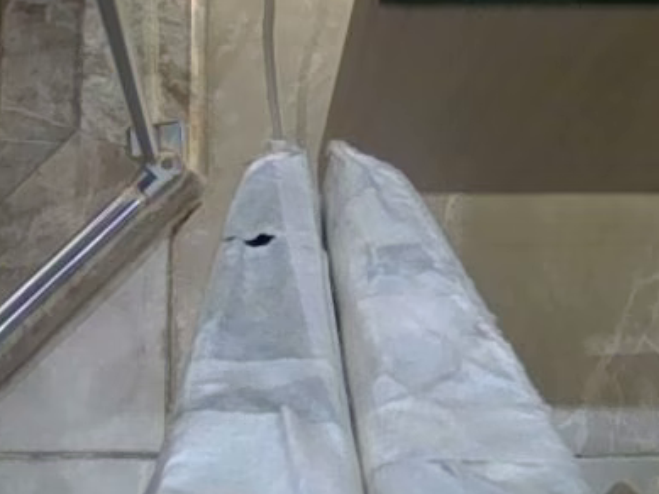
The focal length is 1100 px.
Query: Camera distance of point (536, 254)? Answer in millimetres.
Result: 646
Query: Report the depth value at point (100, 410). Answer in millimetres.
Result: 603
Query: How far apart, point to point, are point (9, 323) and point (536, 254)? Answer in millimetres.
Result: 298
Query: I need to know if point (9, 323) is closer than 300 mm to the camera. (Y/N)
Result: N
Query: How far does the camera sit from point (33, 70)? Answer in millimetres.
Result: 636
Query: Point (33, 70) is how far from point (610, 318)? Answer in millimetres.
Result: 362
